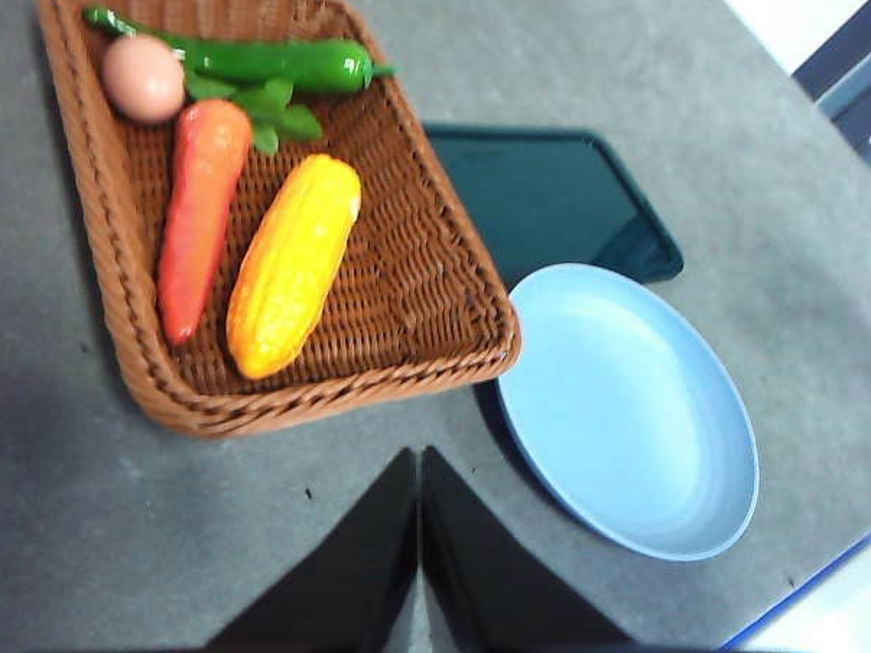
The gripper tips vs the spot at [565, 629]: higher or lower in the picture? higher
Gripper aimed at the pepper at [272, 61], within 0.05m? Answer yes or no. no
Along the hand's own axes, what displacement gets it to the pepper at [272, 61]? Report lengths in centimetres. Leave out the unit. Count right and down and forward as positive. (-9.0, -7.1, 32.1)
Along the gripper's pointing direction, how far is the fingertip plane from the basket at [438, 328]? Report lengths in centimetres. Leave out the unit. 23.8
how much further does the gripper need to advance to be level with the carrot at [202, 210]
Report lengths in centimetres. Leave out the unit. 22.0
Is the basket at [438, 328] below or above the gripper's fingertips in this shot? above
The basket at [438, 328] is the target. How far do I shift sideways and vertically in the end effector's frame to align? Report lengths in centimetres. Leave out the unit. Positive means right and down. (1.0, 7.0)
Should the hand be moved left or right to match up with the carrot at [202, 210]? left
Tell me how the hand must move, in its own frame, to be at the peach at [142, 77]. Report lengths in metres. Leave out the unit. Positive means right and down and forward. (-0.149, -0.063, 0.266)
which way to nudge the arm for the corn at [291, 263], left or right left
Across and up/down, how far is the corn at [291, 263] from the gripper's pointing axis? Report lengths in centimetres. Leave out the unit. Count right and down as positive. (-6.4, 2.1)
